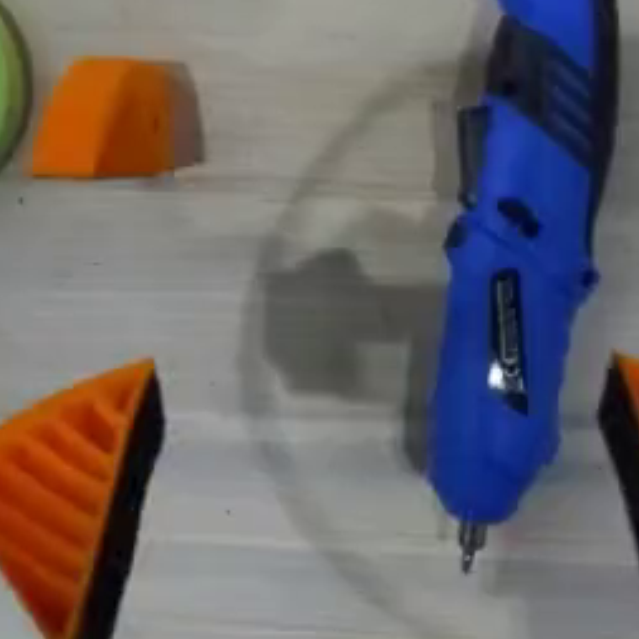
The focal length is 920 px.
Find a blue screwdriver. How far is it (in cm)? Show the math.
Pixel: (539, 122)
Opposite edges: (447, 253), (595, 270)
Span in the image = sqrt((595 - 447)**2 + (270 - 253)**2) = 149 px
Physical span ~ 5.2 cm
Distance from the camera = focal length * physical span / span in the image = 920 * 5.2 / 149 = 32.1 cm
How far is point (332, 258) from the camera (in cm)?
36.1
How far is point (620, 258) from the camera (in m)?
0.355
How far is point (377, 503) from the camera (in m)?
0.380
